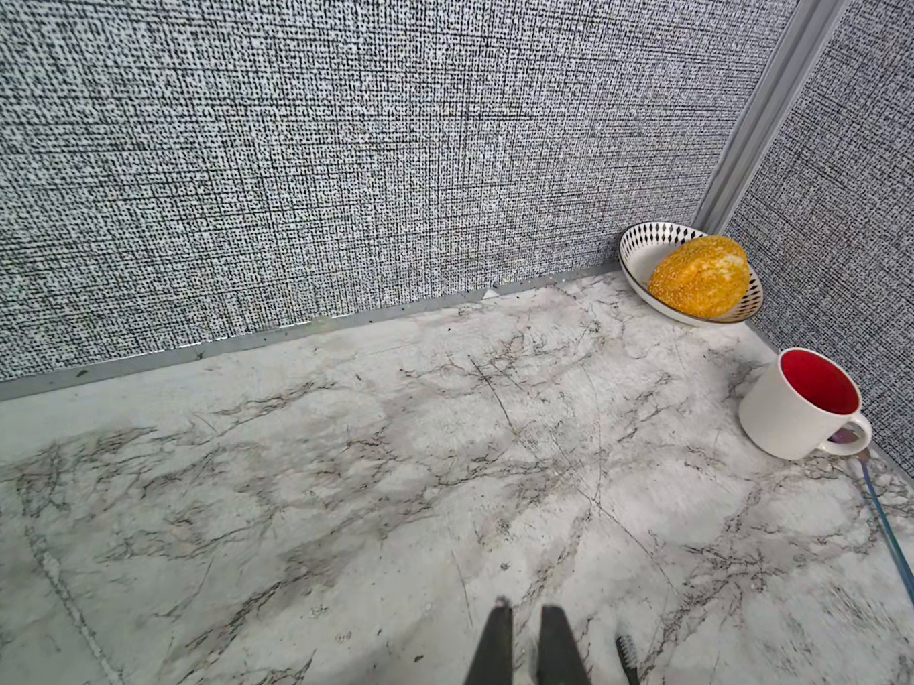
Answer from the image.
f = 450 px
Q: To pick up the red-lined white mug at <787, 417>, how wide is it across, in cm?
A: 12.4 centimetres or so.
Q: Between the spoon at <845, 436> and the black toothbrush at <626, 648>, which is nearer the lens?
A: Pretty sure it's the black toothbrush.
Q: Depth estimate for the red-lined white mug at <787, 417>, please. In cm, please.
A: About 43.5 centimetres.
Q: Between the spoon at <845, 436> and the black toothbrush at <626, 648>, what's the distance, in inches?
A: My estimate is 12.4 inches.
